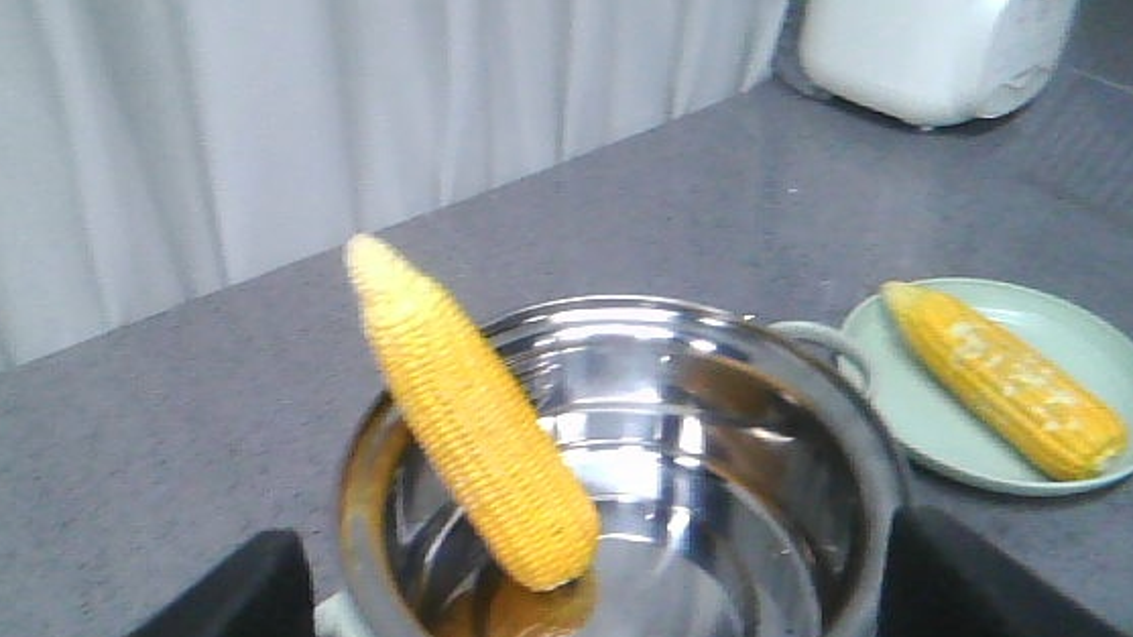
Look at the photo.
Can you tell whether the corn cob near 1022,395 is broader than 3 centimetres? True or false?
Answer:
true
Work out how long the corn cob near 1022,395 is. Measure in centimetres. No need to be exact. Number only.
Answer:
18
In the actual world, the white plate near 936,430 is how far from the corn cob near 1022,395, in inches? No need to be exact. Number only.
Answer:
2
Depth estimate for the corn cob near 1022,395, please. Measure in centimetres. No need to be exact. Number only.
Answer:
60
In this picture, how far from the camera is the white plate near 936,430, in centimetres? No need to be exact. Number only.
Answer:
63
